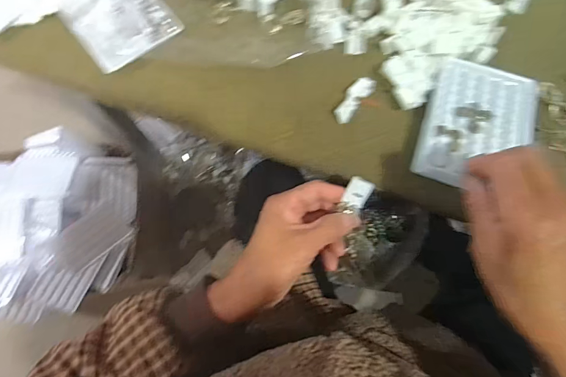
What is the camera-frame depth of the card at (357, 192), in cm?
33.8
